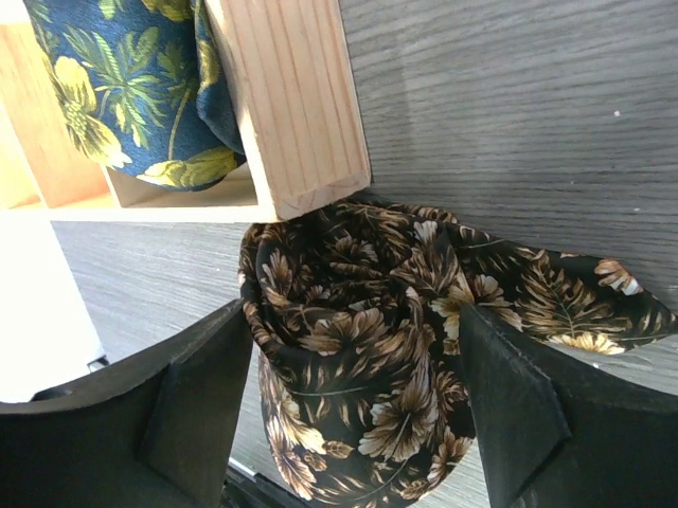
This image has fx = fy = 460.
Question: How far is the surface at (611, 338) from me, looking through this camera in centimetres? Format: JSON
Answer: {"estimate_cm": 12.6}

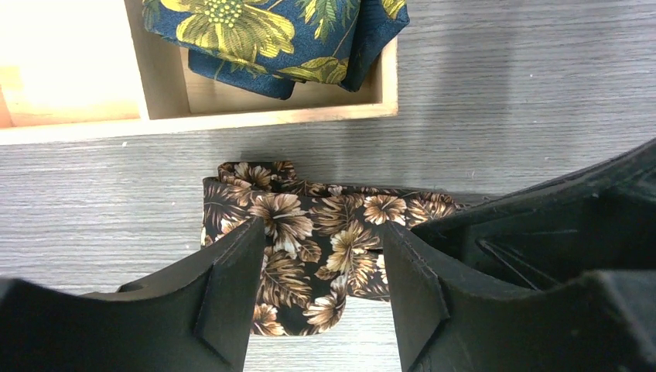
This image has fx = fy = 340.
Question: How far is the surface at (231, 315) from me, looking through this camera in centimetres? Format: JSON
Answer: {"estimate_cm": 10.0}

